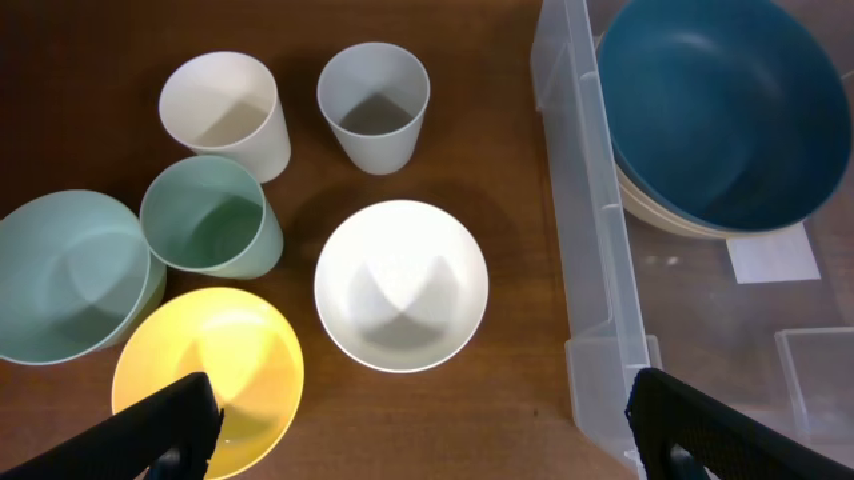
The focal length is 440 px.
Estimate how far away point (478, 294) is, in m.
0.315
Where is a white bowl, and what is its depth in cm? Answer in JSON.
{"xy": [402, 278], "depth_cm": 34.5}
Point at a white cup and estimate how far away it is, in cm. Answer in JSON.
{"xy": [220, 106], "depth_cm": 33.4}
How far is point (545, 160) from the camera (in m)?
0.381
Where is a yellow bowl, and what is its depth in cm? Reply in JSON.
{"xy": [218, 332], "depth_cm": 32.4}
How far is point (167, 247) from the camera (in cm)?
28.1
